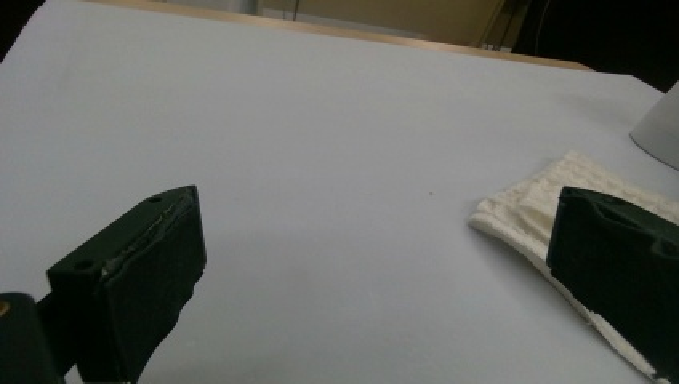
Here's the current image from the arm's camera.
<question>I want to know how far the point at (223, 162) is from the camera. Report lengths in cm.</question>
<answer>approximately 19.6 cm</answer>
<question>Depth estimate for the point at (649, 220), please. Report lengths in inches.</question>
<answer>approximately 2.8 in</answer>
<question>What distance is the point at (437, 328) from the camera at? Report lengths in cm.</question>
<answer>approximately 15.1 cm</answer>
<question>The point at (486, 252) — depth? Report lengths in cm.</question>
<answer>approximately 19.2 cm</answer>
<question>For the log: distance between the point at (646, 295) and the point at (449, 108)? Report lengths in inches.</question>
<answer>approximately 10.6 in</answer>
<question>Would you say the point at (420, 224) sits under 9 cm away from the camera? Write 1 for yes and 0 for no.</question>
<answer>0</answer>
